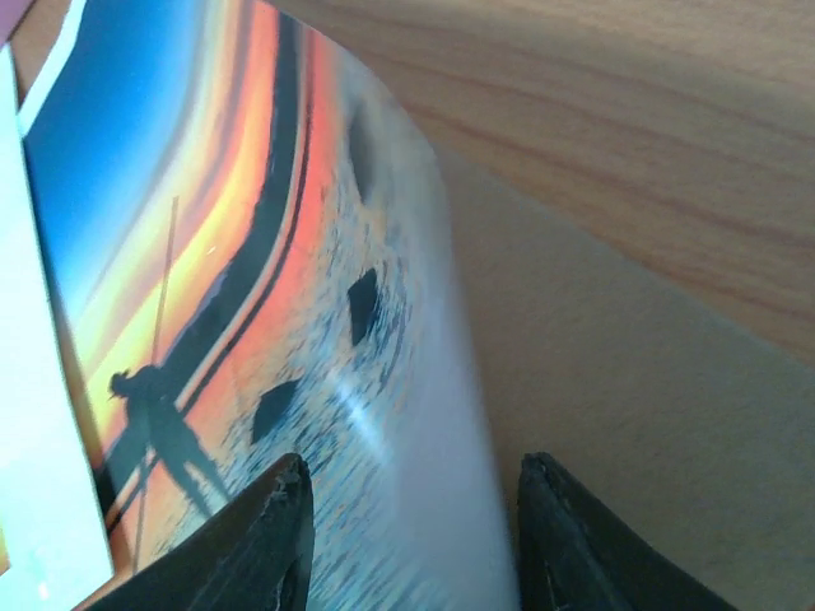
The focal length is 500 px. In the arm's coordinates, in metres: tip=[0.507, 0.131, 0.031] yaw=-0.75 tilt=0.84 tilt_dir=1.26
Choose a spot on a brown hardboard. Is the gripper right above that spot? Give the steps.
Brown hardboard: at (678, 414)
Going straight down, the gripper lands at: (443, 468)
Offset right in the picture ≈ 0.047 m
Offset up in the picture ≈ 0.011 m
Picture right, in the arm's axes = (cos(yaw), sin(yaw)) = (cos(-0.75), sin(-0.75)) = (0.732, -0.682)
Picture up, in the arm's axes = (-sin(yaw), cos(yaw)) = (0.682, 0.732)
Move = offset right · picture right + offset up · picture up = 0.047 · (0.732, -0.682) + 0.011 · (0.682, 0.732) = (0.042, -0.024) m
Target = tip + move = (0.507, 0.131) + (0.042, -0.024) = (0.549, 0.107) m
Length of the move = √(0.042² + (-0.024)²) = 0.048 m
Lined up (within 0.02 m)? 0.048 ≥ 0.02, so no
